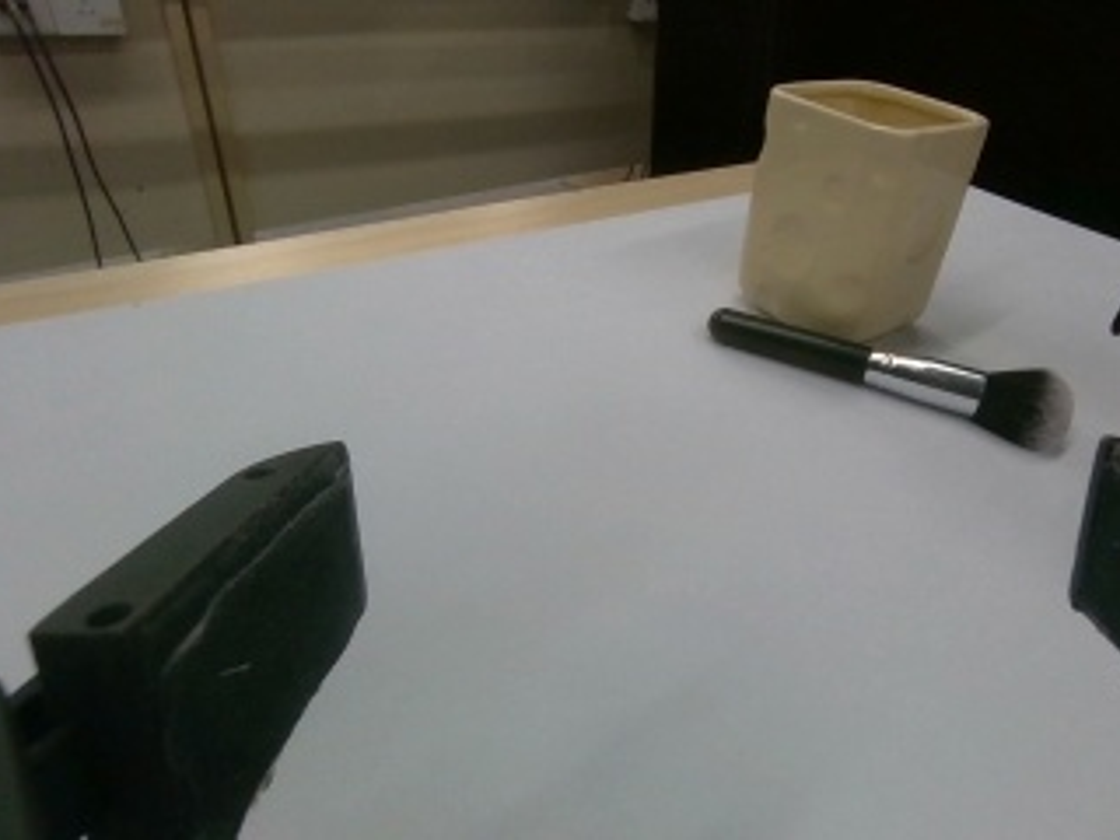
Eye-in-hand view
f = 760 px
A gripper closing on the cup needs an opening of about 9.6 centimetres.
